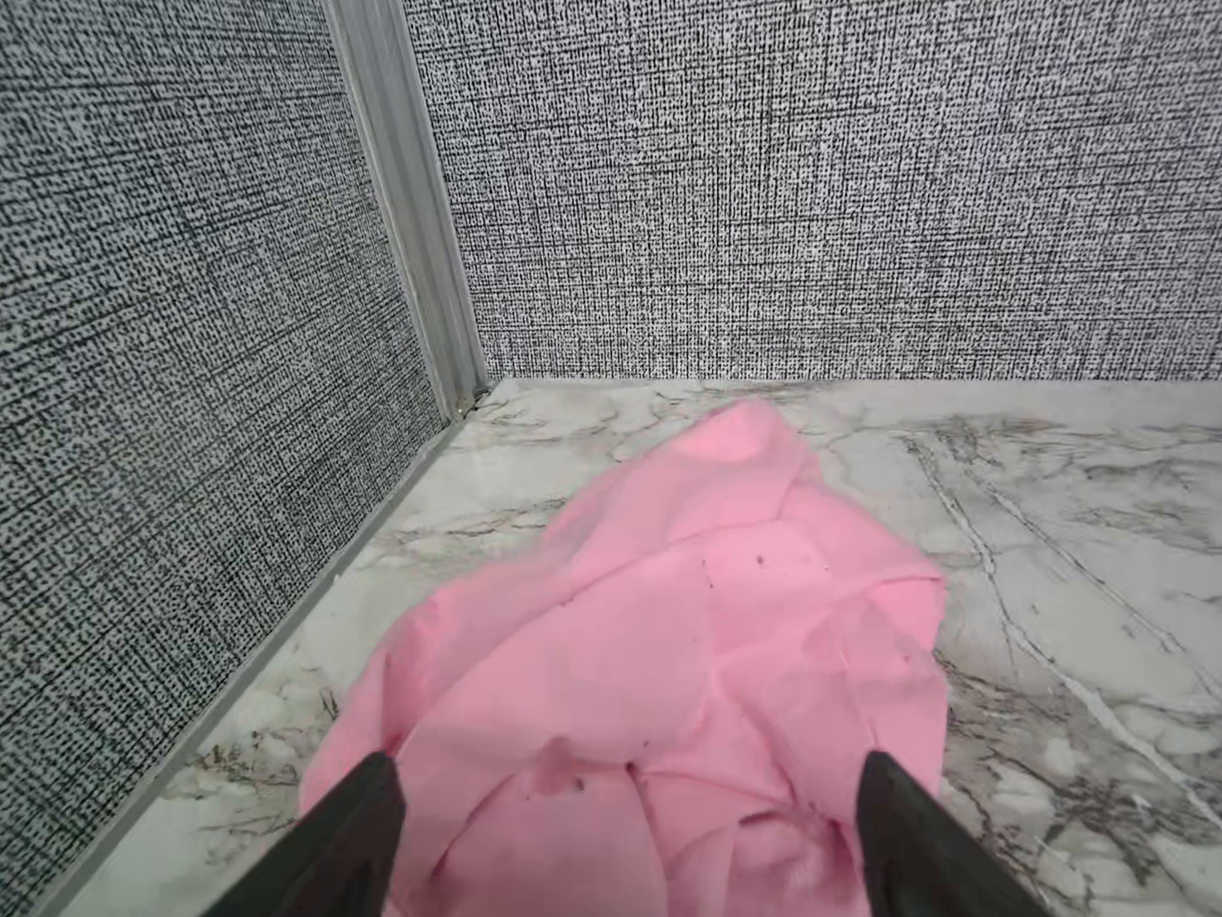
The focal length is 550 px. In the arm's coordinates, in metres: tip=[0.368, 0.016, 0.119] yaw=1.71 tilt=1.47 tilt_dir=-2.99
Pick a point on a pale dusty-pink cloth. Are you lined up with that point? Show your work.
Pale dusty-pink cloth: at (683, 793)
Going straight down, the gripper lands: below the picture
Gap right in the picture ≈ 0.015 m
Gap up in the picture ≈ 0.050 m
Picture right, in the arm's axes = (cos(yaw), sin(yaw)) = (cos(1.71), sin(1.71)) = (-0.139, 0.990)
Picture up, in the arm's axes = (-sin(yaw), cos(yaw)) = (-0.990, -0.139)
Move = gap right × picture right + gap up × picture up = 0.015 × (-0.139, 0.990) + 0.050 × (-0.990, -0.139) = (-0.052, 0.008) m
New position = tip + move = (0.368, 0.016) + (-0.052, 0.008) = (0.316, 0.024) m
Distance to move = √((-0.052)² + 0.008²) = 0.053 m
Lined up (within 0.02 m)? 0.053 ≥ 0.02, so no
